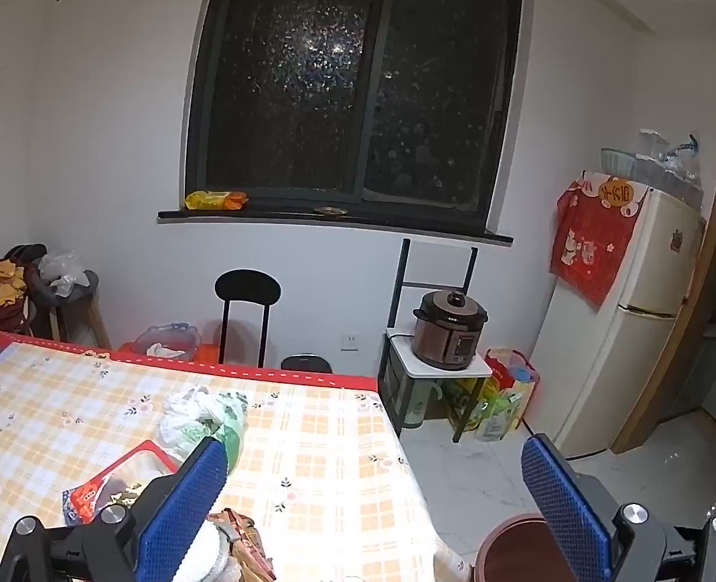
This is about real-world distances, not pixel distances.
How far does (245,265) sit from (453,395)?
3.774 feet

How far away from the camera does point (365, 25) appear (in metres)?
1.280

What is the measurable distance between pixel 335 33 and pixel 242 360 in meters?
1.547

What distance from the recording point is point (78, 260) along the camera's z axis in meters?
1.156

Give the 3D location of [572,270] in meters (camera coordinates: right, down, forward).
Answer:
(0.984, -0.122, 1.474)

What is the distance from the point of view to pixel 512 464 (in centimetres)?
147.2

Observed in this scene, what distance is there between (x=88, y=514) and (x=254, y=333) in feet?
4.453

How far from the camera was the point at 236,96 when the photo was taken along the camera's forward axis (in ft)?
4.310

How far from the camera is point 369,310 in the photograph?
168.0 cm

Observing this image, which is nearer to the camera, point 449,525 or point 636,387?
point 449,525

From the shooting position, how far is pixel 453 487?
1.330m

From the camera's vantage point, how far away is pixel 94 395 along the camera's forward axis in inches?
23.49

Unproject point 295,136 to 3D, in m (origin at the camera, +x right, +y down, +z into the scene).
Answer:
(-0.266, -0.662, 1.433)

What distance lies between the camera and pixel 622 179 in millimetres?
1164

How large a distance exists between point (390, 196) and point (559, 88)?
1.032 m

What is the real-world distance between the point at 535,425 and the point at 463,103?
164.7 cm

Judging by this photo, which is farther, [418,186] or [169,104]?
[418,186]

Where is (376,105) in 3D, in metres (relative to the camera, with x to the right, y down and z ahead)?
(0.075, -0.817, 1.451)

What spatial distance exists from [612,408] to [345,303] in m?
1.407

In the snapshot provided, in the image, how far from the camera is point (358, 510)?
462 millimetres

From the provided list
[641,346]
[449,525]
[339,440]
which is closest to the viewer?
[339,440]

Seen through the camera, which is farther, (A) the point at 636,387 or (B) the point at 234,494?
(A) the point at 636,387

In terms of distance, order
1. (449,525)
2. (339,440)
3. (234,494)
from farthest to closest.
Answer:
1. (449,525)
2. (339,440)
3. (234,494)
